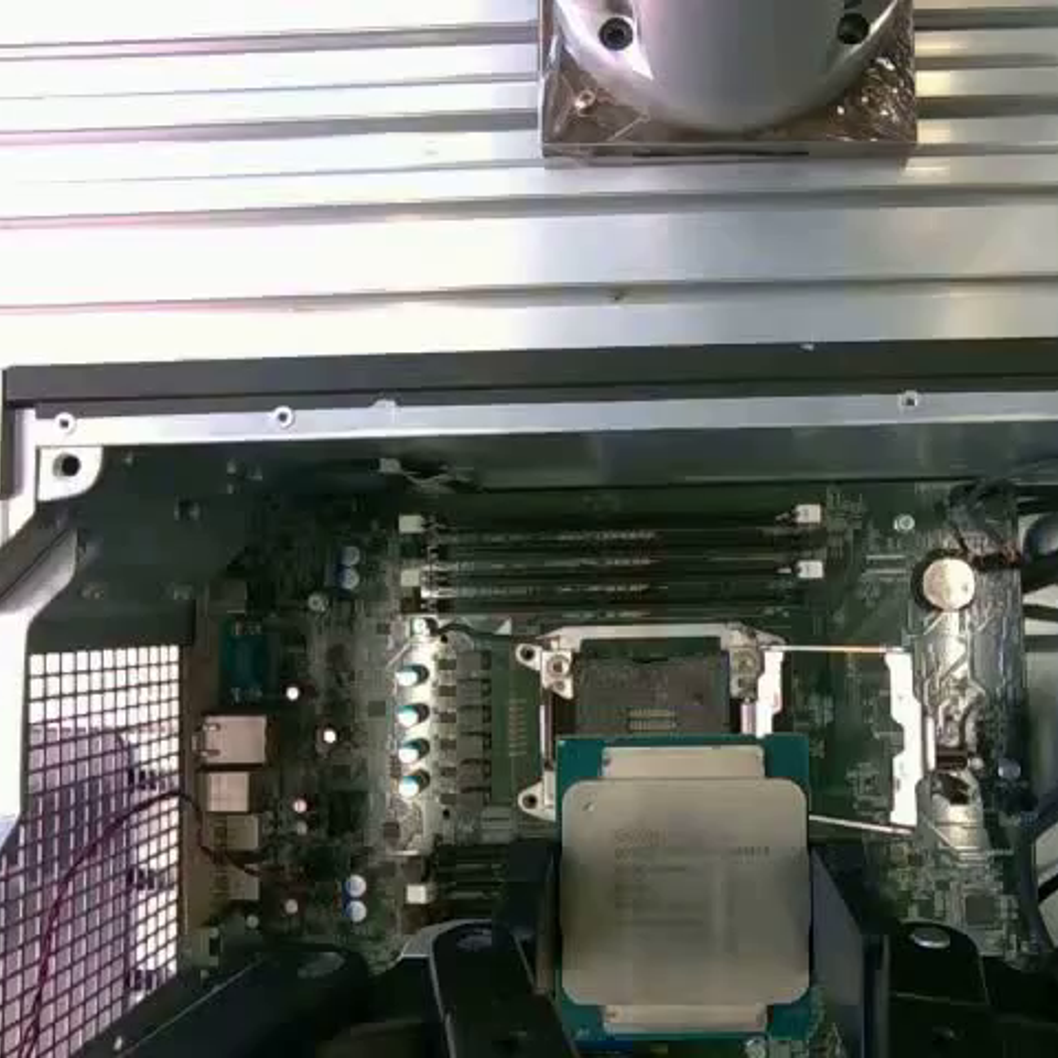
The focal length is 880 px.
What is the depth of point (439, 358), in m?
0.192
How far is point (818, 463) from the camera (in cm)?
30.8
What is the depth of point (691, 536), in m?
0.337
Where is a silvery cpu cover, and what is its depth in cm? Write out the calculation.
Location: (640, 76)
Opposite edges: (543, 78), (913, 78)
Apparent span = 913 - 543 = 370 px
Actual span ≈ 15.4 cm
Distance = focal length × actual span / apparent span = 880 × 15.4 / 370 = 36.6 cm
